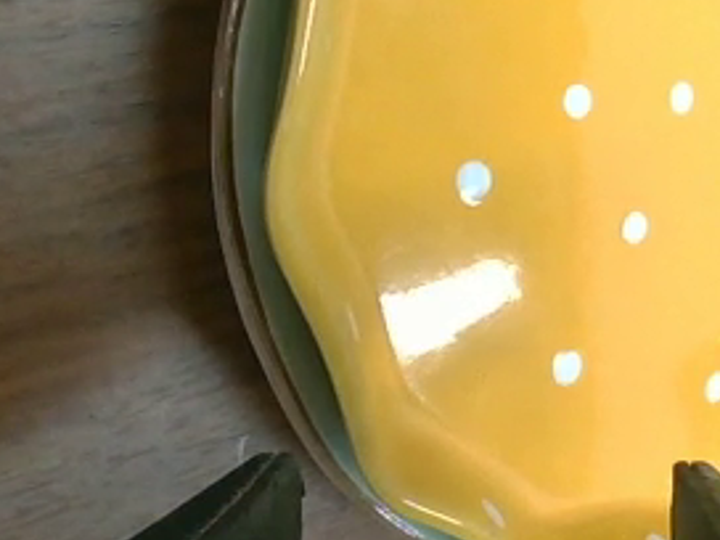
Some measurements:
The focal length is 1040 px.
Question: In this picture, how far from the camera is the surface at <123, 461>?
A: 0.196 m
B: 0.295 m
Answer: A

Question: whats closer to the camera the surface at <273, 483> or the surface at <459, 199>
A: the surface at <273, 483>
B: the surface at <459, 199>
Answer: A

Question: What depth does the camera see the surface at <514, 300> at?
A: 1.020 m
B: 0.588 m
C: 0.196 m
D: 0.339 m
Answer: C

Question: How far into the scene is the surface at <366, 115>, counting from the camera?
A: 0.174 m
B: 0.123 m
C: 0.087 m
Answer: A

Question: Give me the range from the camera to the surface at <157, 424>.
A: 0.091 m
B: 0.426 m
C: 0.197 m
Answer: C

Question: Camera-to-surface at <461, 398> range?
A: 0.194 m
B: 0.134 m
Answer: A

